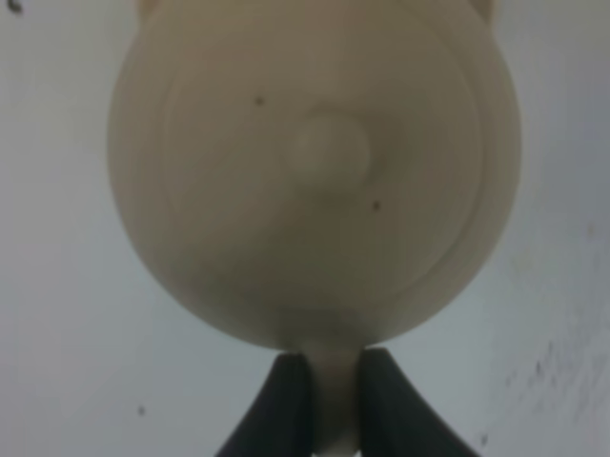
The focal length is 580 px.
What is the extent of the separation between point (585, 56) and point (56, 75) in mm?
173

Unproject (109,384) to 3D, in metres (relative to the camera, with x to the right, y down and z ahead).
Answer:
(-0.070, 0.055, 0.207)

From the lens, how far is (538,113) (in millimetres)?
200

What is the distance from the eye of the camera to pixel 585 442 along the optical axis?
9.11 inches

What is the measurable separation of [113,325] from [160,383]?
2.7cm

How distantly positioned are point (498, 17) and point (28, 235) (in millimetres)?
170

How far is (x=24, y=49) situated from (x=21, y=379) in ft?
0.364

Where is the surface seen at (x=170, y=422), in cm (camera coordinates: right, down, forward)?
(-5.0, 7.0, 21.2)

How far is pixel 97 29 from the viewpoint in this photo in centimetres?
18.1

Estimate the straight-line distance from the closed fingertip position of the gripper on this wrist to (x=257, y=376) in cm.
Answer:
9.6

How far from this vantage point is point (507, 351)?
21.8 cm

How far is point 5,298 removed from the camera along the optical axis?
0.197 meters

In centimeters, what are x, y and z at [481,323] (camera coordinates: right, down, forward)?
(6.4, 3.5, 21.5)

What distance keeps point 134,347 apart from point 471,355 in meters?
0.122

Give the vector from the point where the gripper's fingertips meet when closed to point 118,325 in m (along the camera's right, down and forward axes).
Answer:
(-0.068, 0.003, 0.082)

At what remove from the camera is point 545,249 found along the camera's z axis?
0.691ft

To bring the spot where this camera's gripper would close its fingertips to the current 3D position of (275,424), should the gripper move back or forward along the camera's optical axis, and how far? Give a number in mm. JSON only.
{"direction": "back", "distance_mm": 32}

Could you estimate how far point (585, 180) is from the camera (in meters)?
0.207

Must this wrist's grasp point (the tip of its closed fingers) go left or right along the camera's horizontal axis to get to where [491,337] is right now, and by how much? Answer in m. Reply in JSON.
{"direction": "right", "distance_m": 0.066}

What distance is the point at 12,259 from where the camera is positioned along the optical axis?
0.640ft

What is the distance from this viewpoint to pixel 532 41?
19.4 centimetres

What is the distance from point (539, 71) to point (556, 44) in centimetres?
1.0
